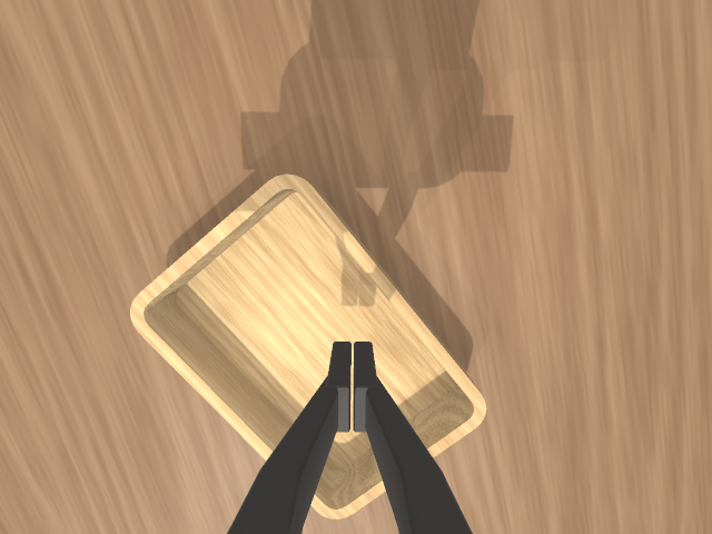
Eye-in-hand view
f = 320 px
Where along the depth axis is the spot at pixel column 239, row 191, counting from the camera?
(A) 11.1 cm (B) 15.9 cm

B

How far into the scene is the tray at column 288, row 327, counting from the camera?
(A) 25.3 cm (B) 16.9 cm

B

Tell me how far it is between the tray at column 288, row 327 and the spot at pixel column 504, row 112.
(A) 7.3 cm (B) 1.7 cm (C) 3.6 cm (D) 15.1 cm

D

Checking: how far is the spot at pixel column 239, row 191 from the spot at pixel column 255, row 69?
(A) 5.7 cm (B) 2.7 cm (C) 1.3 cm

A

how far is it the spot at pixel column 551, row 160 to the spot at pixel column 675, row 59
(A) 3.8 cm (B) 7.1 cm

B

